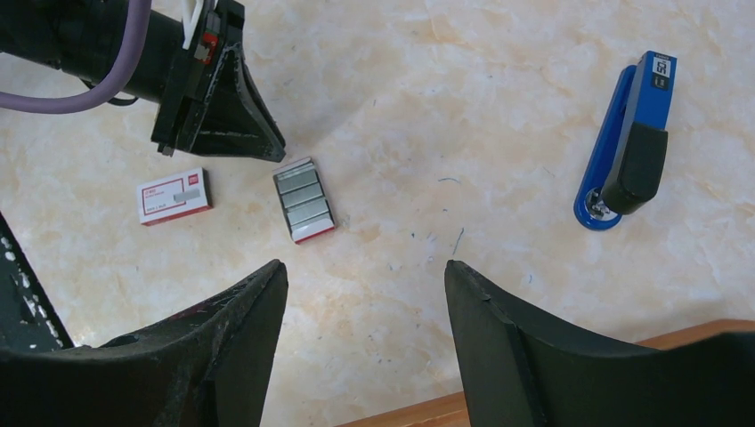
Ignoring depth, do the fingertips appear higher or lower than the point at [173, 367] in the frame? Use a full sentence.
In the frame, the fingertips appear higher than the point at [173, 367].
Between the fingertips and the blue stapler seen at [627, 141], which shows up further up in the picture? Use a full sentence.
In the picture, the blue stapler seen at [627, 141] appears further up.
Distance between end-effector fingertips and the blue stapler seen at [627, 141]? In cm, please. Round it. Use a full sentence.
The Euclidean distance from the gripper fingertips to the blue stapler seen at [627, 141] is 24 cm.
